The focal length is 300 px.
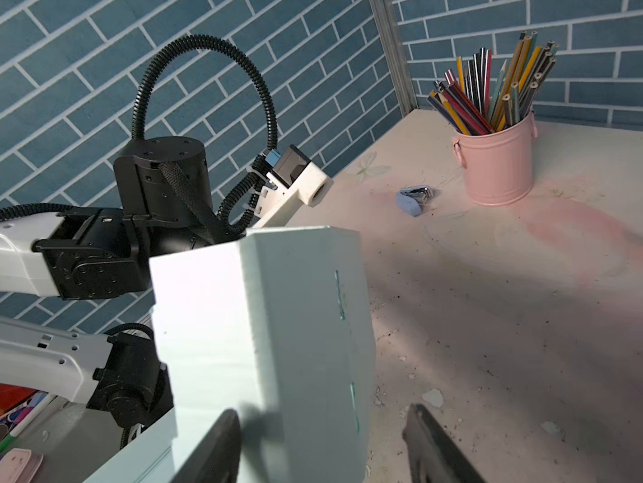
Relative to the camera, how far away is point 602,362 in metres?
0.287

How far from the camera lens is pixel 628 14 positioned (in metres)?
0.406

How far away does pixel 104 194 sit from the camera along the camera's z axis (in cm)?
58.1

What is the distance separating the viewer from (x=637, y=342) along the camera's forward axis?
0.938ft

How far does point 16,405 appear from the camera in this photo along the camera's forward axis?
67.9 centimetres

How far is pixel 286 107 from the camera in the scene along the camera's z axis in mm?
690

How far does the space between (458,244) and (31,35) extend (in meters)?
0.706

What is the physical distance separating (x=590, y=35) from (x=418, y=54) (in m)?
0.344

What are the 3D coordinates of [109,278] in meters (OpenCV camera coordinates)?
(-0.192, 0.032, 0.274)

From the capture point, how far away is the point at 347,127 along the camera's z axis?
78.8 cm

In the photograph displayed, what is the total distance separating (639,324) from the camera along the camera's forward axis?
0.295 meters

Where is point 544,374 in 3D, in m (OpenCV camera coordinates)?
(0.219, 0.122, 0.300)

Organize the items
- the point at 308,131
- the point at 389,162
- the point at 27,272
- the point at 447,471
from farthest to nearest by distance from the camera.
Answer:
the point at 308,131 → the point at 389,162 → the point at 27,272 → the point at 447,471

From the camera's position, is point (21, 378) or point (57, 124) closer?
point (21, 378)

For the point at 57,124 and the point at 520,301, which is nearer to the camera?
the point at 520,301

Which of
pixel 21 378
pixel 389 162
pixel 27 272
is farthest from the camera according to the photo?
pixel 389 162

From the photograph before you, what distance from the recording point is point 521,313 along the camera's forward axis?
0.348m

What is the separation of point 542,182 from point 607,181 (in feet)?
0.231

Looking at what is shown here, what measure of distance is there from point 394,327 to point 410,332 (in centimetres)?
2.3

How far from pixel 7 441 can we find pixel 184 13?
0.857m

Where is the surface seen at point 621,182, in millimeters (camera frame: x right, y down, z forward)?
(388, -73, 401)

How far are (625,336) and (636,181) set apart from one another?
214 millimetres

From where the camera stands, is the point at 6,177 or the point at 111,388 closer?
the point at 111,388
